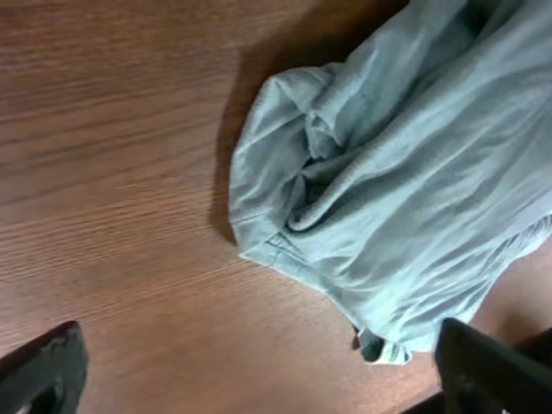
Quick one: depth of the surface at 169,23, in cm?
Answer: Somewhere near 12.9 cm.
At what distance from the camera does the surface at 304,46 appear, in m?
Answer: Depth: 0.155 m.
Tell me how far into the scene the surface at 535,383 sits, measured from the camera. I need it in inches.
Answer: Maybe 2.5 in.
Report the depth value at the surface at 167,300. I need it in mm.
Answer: Around 183 mm.
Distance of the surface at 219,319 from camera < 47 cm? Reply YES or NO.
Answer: YES.
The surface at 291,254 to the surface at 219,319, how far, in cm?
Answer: Looks like 5.5 cm.
